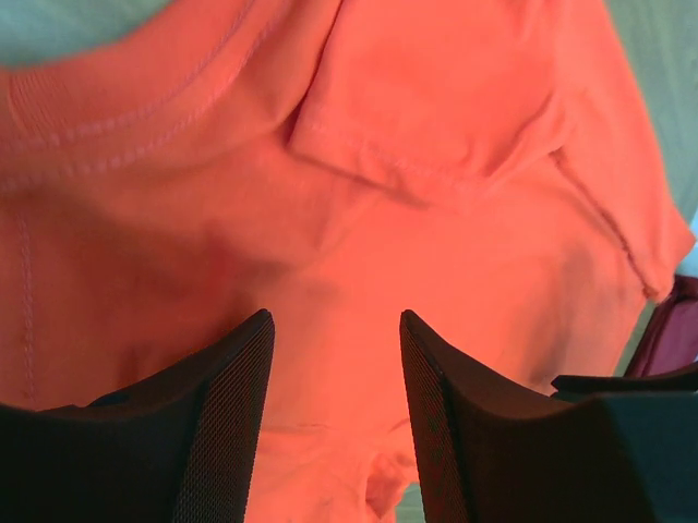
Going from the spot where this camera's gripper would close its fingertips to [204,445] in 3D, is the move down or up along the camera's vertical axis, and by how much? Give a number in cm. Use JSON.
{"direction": "down", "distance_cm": 1.7}

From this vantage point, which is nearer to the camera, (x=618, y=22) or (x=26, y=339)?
(x=26, y=339)

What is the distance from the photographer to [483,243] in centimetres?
25.8

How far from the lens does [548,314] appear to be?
14.14 inches

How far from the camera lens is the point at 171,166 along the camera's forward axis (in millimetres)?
137

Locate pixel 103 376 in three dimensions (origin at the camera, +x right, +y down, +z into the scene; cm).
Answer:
(-8.5, 3.7, 14.4)

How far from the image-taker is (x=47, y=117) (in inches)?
4.54

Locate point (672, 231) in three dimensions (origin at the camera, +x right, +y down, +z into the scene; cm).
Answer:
(37.4, -4.2, 49.2)

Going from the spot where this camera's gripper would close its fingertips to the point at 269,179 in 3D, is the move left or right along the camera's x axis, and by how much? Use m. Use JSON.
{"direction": "left", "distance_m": 0.025}

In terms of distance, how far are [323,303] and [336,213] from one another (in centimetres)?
4.3

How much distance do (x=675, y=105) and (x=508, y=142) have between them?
0.328 meters

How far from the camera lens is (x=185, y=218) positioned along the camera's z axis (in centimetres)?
14.6

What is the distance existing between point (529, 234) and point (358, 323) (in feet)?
0.493

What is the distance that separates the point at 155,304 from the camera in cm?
14.9

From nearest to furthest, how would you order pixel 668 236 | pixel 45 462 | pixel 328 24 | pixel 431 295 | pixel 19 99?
pixel 45 462 → pixel 19 99 → pixel 328 24 → pixel 431 295 → pixel 668 236

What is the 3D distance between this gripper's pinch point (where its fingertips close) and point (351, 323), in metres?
0.063

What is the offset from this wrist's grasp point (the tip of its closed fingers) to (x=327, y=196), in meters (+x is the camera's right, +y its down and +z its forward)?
(-0.004, -0.045, 0.025)

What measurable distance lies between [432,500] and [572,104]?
25.5 centimetres

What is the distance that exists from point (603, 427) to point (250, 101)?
0.467 feet

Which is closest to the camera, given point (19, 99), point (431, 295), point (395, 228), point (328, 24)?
point (19, 99)

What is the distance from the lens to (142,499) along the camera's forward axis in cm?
6.2

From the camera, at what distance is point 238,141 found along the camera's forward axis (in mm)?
147

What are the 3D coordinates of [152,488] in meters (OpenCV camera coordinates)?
(-0.030, 0.033, 0.063)

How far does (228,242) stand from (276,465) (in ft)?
0.395

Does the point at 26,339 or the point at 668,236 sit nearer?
the point at 26,339

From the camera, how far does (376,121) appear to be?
177 millimetres
